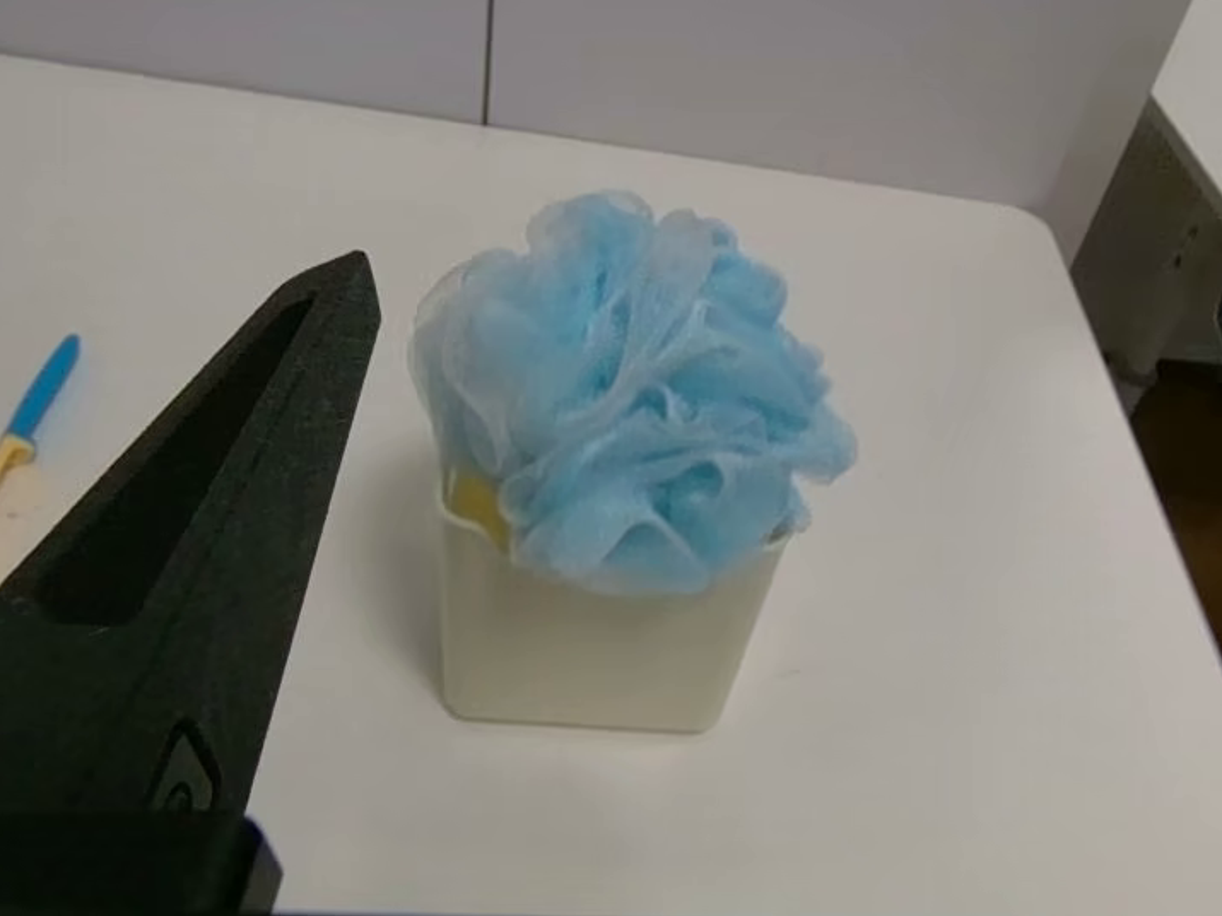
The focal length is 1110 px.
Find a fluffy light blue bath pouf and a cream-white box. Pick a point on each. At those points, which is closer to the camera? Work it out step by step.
Fluffy light blue bath pouf: at (622, 388), depth: about 31.8 cm
Cream-white box: at (599, 643), depth: about 38.9 cm
Depths: 31.8 < 38.9
Closer: fluffy light blue bath pouf
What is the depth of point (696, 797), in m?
0.421
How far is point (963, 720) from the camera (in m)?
0.466
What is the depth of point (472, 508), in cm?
35.6
